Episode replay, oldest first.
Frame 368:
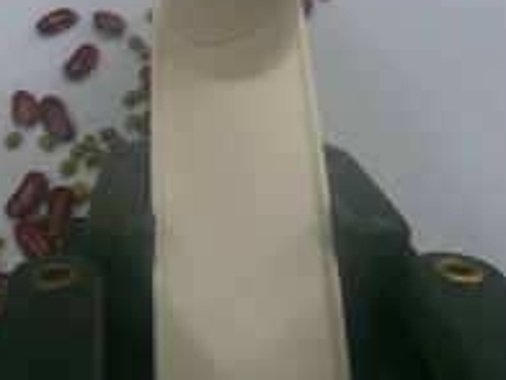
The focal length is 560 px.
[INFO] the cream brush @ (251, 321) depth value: 7.7 centimetres.
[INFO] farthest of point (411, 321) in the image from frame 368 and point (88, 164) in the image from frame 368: Point (88, 164) in the image from frame 368.
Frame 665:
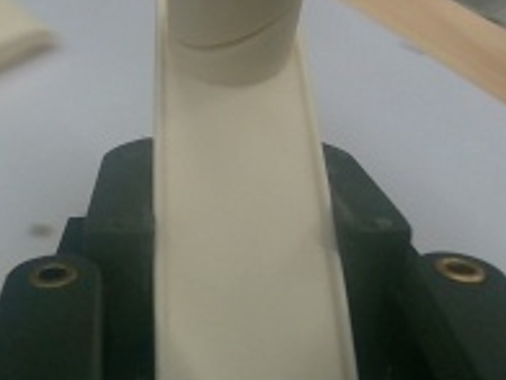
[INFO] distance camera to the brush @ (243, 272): 7.9 centimetres.
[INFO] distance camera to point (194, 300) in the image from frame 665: 7.6 centimetres.
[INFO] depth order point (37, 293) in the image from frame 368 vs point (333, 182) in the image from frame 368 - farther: Point (333, 182) in the image from frame 368.
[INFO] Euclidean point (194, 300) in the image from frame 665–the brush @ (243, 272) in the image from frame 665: 0.8 centimetres.
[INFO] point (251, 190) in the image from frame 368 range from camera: 8.7 centimetres.
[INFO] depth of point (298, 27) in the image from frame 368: 9.9 centimetres.
